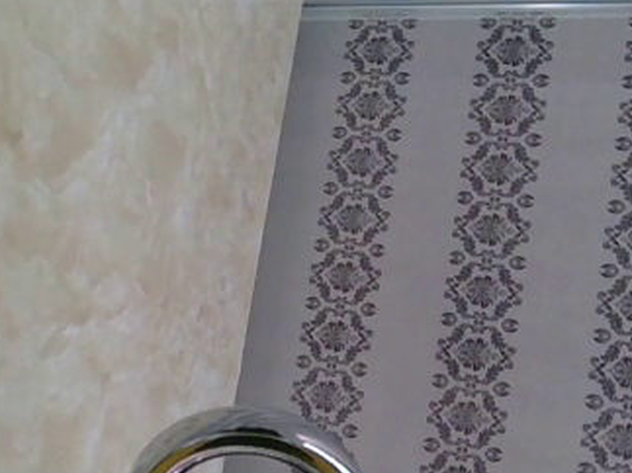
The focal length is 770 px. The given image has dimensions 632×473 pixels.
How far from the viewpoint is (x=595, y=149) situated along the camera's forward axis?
752mm

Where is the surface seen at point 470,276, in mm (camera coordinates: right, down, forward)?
(144, 39, 745)

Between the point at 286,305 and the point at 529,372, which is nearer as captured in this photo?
the point at 529,372

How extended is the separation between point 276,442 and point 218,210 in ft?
1.799

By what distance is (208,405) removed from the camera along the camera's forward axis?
633mm

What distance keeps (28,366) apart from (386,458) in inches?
16.54

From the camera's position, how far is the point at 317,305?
2.520ft

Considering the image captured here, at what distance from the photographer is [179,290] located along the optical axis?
562 mm

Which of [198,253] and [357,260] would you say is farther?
[357,260]

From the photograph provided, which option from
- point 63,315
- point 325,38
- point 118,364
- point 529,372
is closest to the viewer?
point 63,315

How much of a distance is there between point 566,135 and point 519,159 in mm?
47

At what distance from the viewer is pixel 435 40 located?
32.21 inches

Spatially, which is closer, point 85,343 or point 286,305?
point 85,343

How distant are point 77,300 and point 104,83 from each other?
0.124 m

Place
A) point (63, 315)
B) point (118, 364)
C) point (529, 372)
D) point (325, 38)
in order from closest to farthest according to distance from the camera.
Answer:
point (63, 315) → point (118, 364) → point (529, 372) → point (325, 38)

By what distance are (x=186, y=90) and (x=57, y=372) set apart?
0.755 ft

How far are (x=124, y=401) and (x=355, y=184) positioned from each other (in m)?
0.381

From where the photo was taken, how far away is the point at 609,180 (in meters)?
0.741

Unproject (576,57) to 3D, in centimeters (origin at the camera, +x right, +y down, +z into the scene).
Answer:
(24.4, -16.7, 77.9)

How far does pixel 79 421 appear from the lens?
1.425 ft

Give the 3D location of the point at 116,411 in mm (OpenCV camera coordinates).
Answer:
(-128, 112, 477)

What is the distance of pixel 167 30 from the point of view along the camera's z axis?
51.2cm

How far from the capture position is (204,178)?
0.593 meters
